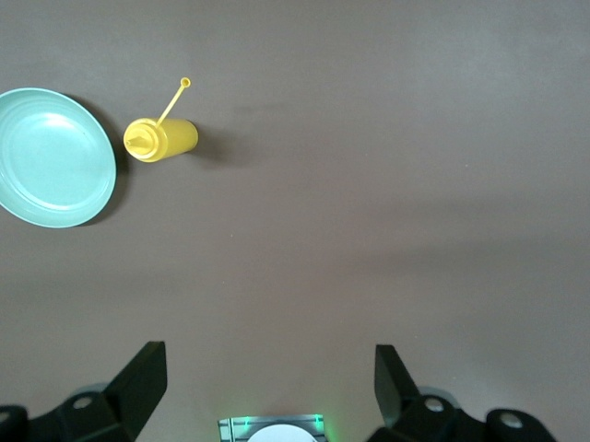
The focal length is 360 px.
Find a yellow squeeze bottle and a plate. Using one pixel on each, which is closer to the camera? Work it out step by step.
Yellow squeeze bottle: at (152, 140), depth ≈ 38.2 cm
Plate: at (58, 168), depth ≈ 53.1 cm
Comparison: 38.2 < 53.1
Answer: yellow squeeze bottle
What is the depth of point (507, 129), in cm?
53.2
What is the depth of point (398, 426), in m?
0.10
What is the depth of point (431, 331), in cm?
62.3
